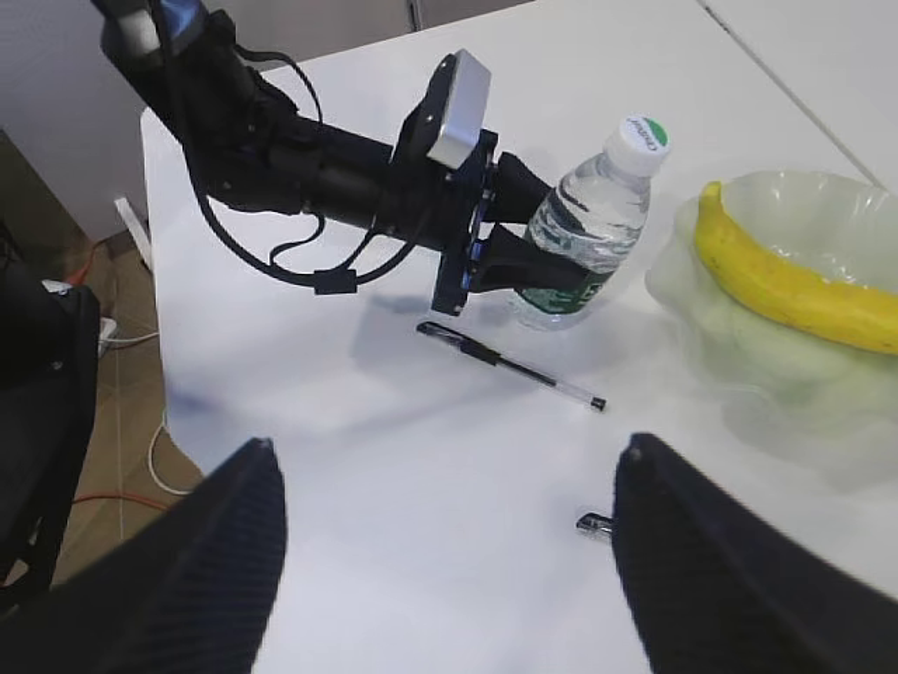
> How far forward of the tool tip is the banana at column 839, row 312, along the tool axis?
32.5cm
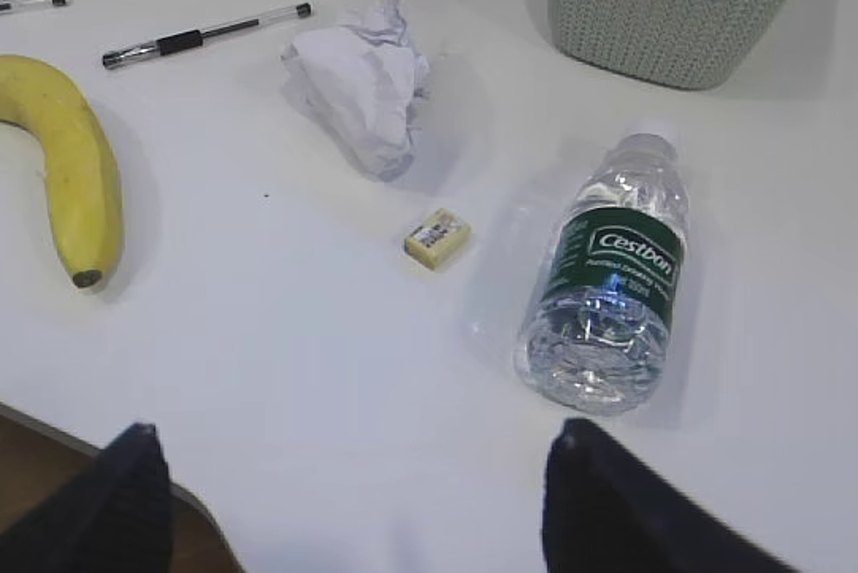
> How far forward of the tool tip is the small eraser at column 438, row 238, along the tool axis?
28.9cm
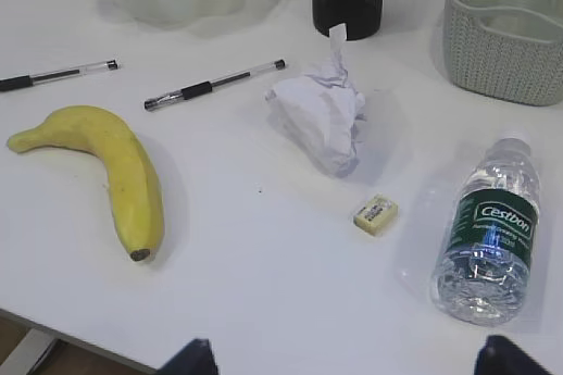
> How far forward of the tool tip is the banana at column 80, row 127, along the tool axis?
35.9cm
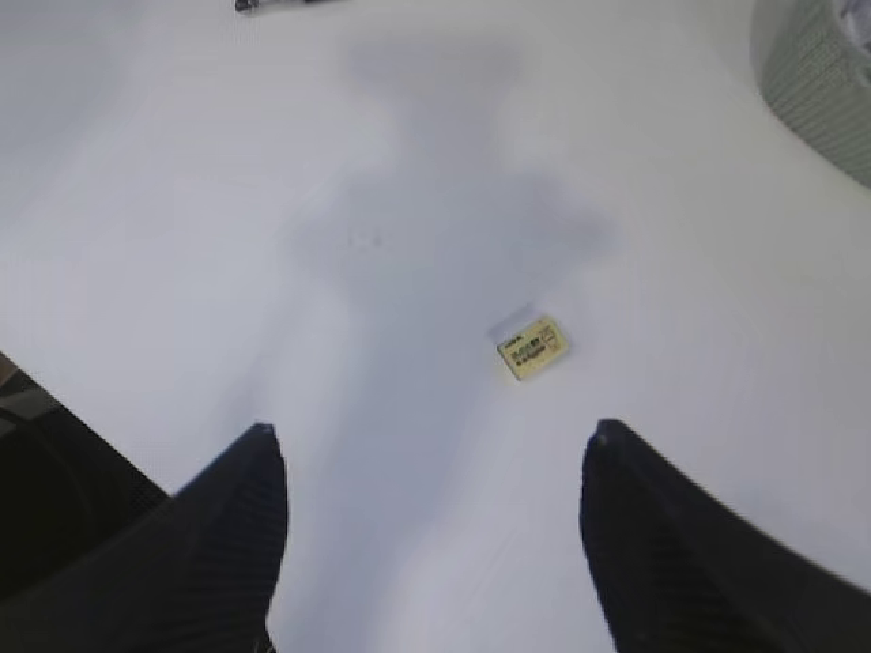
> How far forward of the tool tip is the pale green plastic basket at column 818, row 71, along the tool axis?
24.5cm
